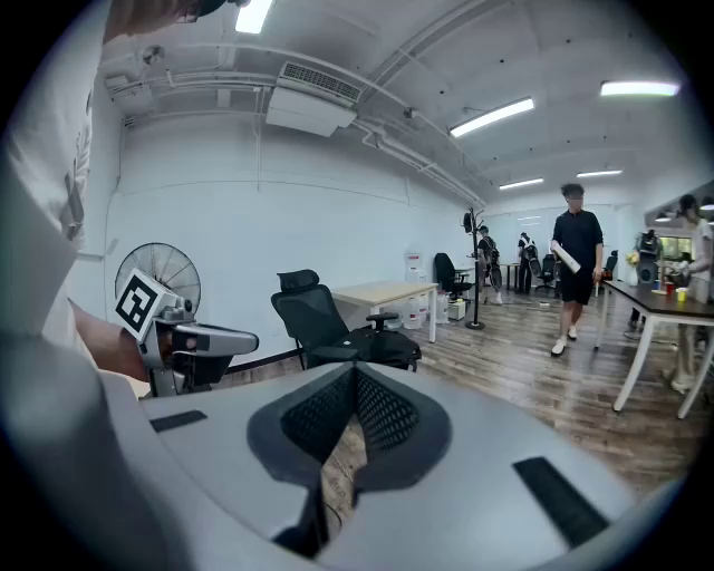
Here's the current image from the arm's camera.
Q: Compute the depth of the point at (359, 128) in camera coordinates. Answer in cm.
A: It's roughly 229.7cm from the lens.
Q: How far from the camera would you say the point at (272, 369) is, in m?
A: Approximately 1.633m.
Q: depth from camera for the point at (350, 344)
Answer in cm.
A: It's 100.6cm away.
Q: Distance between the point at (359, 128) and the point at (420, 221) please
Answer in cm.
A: Roughly 208.4cm.
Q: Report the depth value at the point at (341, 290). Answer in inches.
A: Estimated at 81.6in.
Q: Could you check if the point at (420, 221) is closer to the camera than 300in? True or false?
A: True
